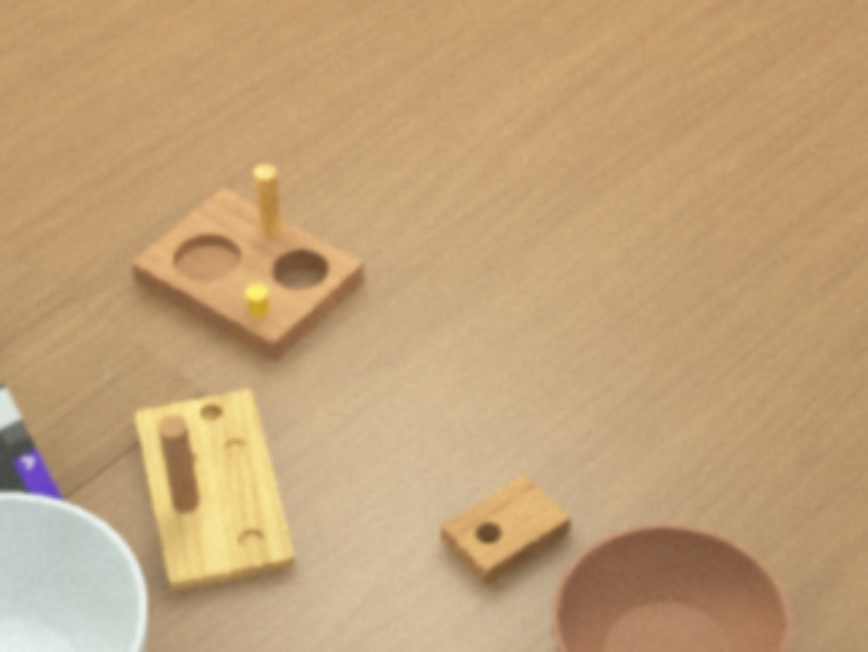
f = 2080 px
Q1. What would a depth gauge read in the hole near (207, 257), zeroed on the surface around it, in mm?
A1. 11

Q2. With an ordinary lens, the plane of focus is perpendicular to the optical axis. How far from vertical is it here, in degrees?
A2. 46

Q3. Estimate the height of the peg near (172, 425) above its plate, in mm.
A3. 68

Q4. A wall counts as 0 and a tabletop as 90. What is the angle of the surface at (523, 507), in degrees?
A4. 90

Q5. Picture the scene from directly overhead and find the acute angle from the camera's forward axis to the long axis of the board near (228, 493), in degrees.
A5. 13

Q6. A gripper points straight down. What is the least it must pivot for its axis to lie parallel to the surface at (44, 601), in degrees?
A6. 60

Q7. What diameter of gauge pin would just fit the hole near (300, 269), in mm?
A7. 38

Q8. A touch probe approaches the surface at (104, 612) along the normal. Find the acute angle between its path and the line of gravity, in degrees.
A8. 40

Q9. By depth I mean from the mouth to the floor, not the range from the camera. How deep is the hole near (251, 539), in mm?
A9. 5

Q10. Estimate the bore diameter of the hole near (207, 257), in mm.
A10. 45

